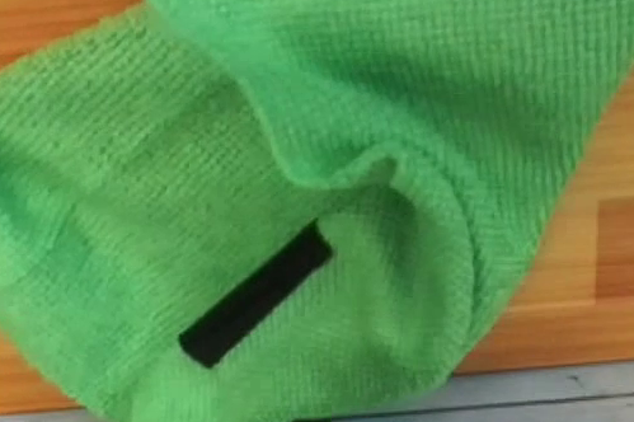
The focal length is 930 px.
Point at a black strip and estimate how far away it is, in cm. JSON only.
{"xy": [254, 292], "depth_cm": 22.4}
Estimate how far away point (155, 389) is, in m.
0.240
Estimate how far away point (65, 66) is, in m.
0.201
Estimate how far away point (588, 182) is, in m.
0.235
